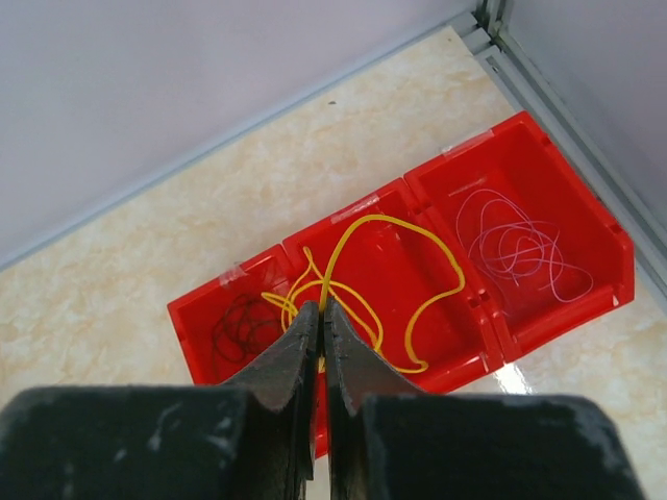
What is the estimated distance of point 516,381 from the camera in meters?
0.367

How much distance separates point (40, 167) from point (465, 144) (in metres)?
0.427

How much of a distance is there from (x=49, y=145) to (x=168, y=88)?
0.435 feet

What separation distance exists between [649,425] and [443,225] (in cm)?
24.3

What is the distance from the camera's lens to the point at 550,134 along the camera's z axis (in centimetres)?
43.6

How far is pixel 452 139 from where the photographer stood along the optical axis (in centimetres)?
43.7

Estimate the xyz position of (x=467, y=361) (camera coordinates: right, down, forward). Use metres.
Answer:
(0.112, 0.090, 0.339)

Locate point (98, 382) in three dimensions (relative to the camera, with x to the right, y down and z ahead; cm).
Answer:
(-26.1, 14.4, 44.9)

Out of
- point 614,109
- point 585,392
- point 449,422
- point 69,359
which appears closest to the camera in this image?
point 449,422

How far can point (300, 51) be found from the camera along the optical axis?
43.8 cm

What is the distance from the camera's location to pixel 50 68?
1.118 ft

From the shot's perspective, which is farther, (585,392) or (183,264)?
(183,264)

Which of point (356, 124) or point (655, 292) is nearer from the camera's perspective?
point (655, 292)

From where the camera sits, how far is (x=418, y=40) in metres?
0.477

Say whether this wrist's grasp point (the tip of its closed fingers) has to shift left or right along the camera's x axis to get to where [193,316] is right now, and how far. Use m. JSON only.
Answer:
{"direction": "left", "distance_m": 0.125}

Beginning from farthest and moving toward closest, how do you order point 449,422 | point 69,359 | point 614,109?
point 69,359, point 614,109, point 449,422

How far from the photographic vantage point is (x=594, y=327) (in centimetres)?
36.6

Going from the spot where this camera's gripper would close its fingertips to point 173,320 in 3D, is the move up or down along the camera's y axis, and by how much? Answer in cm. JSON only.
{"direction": "down", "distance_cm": 3.9}

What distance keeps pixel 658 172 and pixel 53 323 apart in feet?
2.196

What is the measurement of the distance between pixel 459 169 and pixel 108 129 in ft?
1.164

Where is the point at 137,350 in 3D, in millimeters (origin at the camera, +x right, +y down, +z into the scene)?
(-218, 108, 450)

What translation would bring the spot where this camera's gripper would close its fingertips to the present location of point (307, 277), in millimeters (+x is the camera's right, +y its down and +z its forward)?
(-18, 1, 203)

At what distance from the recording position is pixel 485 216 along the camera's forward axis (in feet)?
1.323

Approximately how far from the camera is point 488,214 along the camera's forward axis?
40.3 centimetres

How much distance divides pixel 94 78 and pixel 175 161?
14.2 cm

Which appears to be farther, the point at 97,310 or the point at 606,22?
the point at 97,310

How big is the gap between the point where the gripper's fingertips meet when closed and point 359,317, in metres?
0.264
